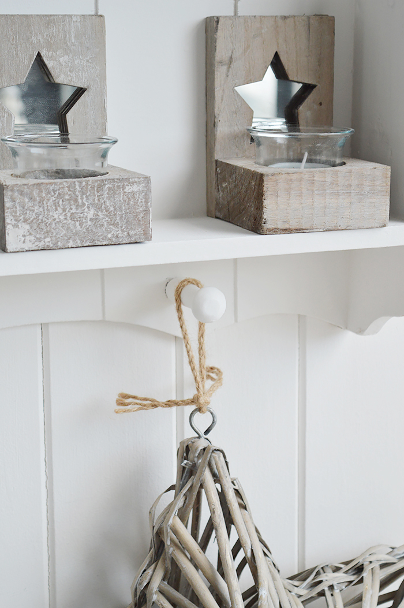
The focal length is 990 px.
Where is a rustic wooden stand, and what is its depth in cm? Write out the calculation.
Position in the image: (237, 152)
Edge pixels: (240, 17), (313, 230)
Size in pixels = √((313 - 240)² + (230 - 17)²) = 225 px
Real size ≈ 14.2 cm
Depth = focal length × real size / size in pixels = 990 × 14.2 / 225 = 62.5 cm
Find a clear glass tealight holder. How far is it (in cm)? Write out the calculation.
Position in the image: (298, 146)
Edge pixels: (255, 145), (343, 147)
Size in pixels = √((343 - 255)² + (147 - 145)²) = 88 px
Real size ≈ 5.3 cm
Depth = focal length × real size / size in pixels = 990 × 5.3 / 88 = 59.6 cm
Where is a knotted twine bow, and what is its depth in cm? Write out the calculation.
Position in the image: (196, 370)
Edge pixels: (167, 406), (202, 286)
Size in pixels = √((202 - 167)² + (406 - 286)²) = 125 px
Real size ≈ 8.1 cm
Depth = focal length × real size / size in pixels = 990 × 8.1 / 125 = 64.2 cm
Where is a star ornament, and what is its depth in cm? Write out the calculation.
Position in the image: (276, 95)
Edge pixels: (239, 94), (311, 92)
Size in pixels = √((311 - 239)² + (94 - 92)²) = 72 px
Real size ≈ 4.7 cm
Depth = focal length × real size / size in pixels = 990 × 4.7 / 72 = 64.6 cm
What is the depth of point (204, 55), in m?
0.64
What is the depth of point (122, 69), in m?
0.62
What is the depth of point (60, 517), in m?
0.67
